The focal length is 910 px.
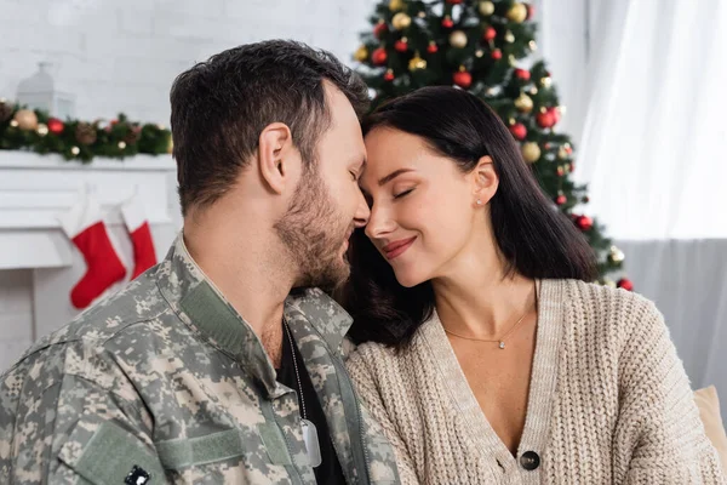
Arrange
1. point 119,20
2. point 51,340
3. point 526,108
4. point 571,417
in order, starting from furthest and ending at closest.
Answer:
point 119,20 > point 526,108 > point 571,417 > point 51,340

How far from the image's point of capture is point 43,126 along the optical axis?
3.19 metres

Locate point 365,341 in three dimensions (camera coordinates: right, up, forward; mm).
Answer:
(4, -209, 1926)

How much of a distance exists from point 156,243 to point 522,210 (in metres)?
2.04

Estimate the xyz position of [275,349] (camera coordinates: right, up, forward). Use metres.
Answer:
(-0.16, -0.20, 1.69)

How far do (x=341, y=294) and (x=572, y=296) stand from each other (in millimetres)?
501

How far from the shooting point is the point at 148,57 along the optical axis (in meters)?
4.11

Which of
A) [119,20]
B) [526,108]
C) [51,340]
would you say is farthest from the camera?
[119,20]

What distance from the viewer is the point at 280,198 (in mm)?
1512

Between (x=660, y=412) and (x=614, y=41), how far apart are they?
3.03 metres

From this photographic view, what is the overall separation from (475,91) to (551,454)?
76.1 inches

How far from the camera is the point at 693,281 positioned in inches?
154

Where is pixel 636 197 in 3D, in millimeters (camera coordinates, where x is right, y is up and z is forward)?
(1262, 210, 4211)

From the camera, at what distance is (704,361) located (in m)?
3.87

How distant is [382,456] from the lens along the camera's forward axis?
1.62 m

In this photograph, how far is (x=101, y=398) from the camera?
4.06 ft

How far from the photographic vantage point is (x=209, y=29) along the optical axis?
427cm

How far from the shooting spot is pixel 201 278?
1.44 meters

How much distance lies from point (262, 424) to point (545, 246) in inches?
30.5

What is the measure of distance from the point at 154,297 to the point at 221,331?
0.12 meters

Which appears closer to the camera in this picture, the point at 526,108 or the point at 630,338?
the point at 630,338

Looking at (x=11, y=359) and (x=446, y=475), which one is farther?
(x=11, y=359)
